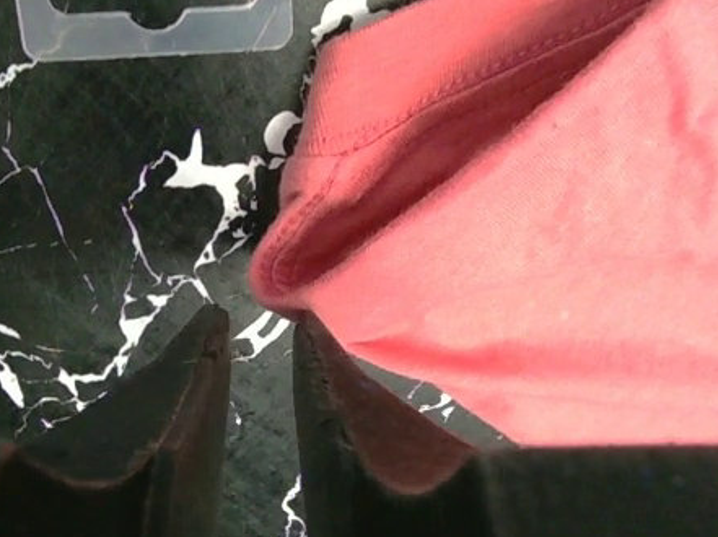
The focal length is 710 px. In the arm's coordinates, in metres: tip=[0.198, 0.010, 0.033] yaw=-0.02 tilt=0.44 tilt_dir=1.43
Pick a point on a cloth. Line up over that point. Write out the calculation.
Cloth: pixel (624, 227)
Spot straight below the gripper: (255, 294)
Offset right in the picture ~ 0.086 m
Offset up in the picture ~ 0.014 m
Picture right, in the arm's axes = (cos(yaw), sin(yaw)) = (cos(-0.02), sin(-0.02)) = (1.000, -0.020)
Picture up, in the arm's axes = (-sin(yaw), cos(yaw)) = (0.020, 1.000)
Move = offset right * picture right + offset up * picture up = 0.086 * (1.000, -0.020) + 0.014 * (0.020, 1.000) = (0.086, 0.012) m
Goal = tip + move = (0.198, 0.010) + (0.086, 0.012) = (0.284, 0.022) m
Length of the move = sqrt(0.086**2 + 0.012**2) = 0.087 m
Lined up before the move (within 0.02 m)? 0.087 >= 0.02, so no
